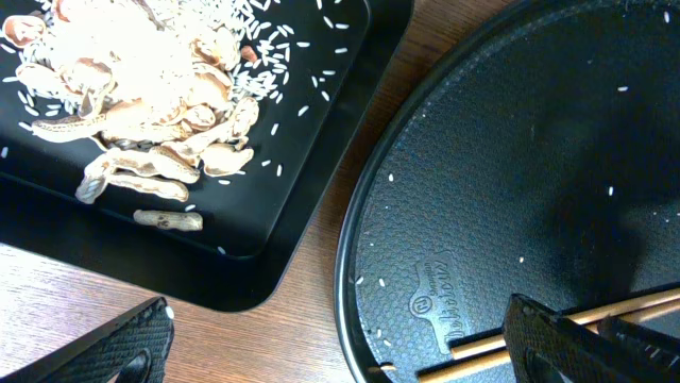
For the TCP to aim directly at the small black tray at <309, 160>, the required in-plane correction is 17 millimeters to the left and 0 millimeters up.
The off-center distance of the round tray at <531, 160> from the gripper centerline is 125 millimeters to the right.
